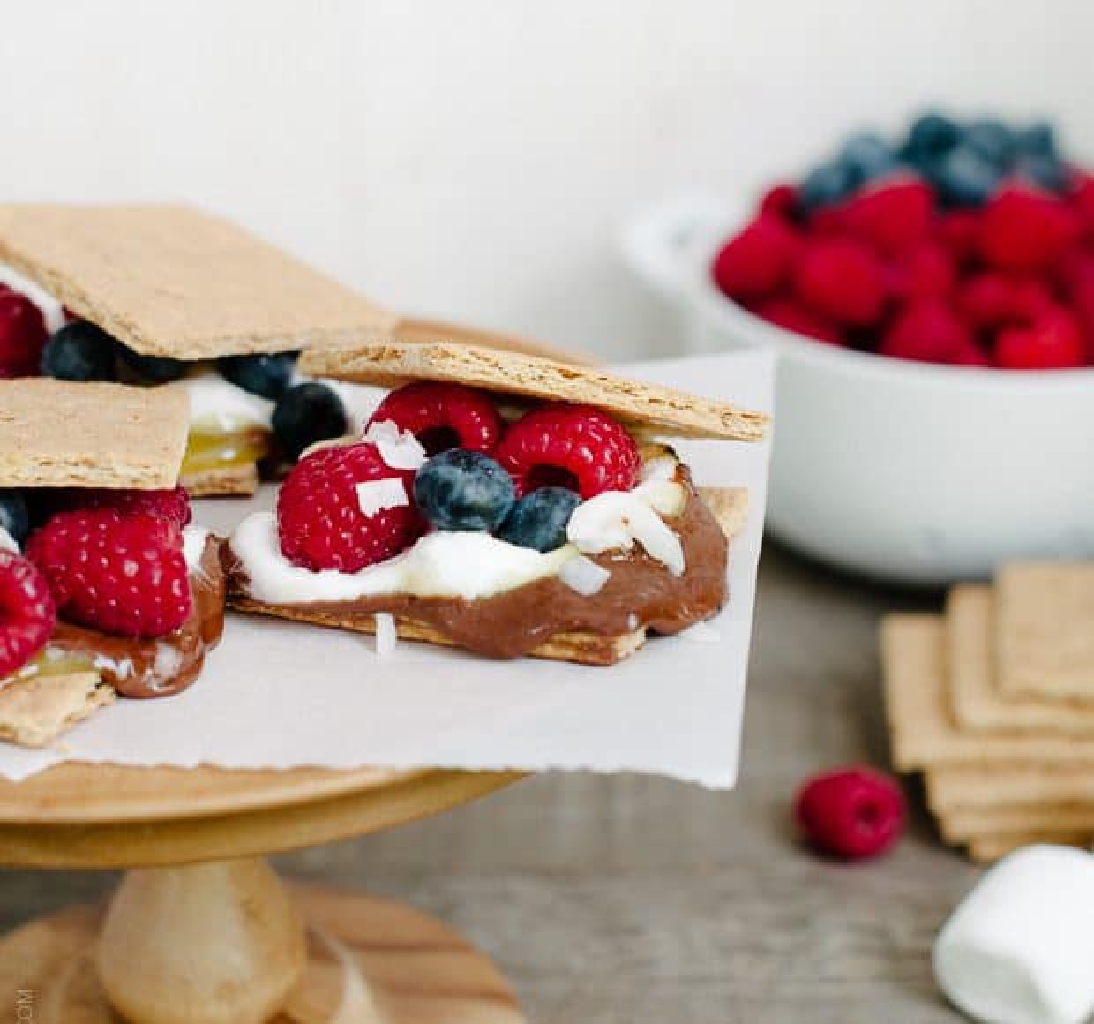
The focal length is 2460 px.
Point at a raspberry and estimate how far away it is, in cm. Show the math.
Location: (115, 571)
Opposite edges: (32, 535), (189, 602)
Size in pixels = √((189 - 32)² + (602 - 535)²) = 171 px
Physical size ≈ 2.3 cm
Distance from the camera = focal length · physical size / size in pixels = 2460 · 2.3 / 171 = 33.1 cm
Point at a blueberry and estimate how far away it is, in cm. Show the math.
Location: (464, 491)
Opposite edges: (415, 482), (516, 498)
Size in pixels = √((516 - 415)² + (498 - 482)²) = 102 px
Physical size ≈ 1.4 cm
Distance from the camera = focal length · physical size / size in pixels = 2460 · 1.4 / 102 = 33.8 cm
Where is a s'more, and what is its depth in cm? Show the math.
Location: (498, 507)
Opposite edges: (228, 539), (747, 496)
Size in pixels = √((747 - 228)² + (539 - 496)²) = 521 px
Physical size ≈ 7.4 cm
Distance from the camera = focal length · physical size / size in pixels = 2460 · 7.4 / 521 = 34.9 cm
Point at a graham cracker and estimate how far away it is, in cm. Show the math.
Location: (553, 647)
Opposite edges: (235, 608), (733, 537)
Size in pixels = √((733 - 235)² + (608 - 537)²) = 503 px
Physical size ≈ 6.9 cm
Distance from the camera = focal length · physical size / size in pixels = 2460 · 6.9 / 503 = 33.7 cm
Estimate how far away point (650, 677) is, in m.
0.334
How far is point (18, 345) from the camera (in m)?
0.415
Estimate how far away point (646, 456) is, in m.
0.373
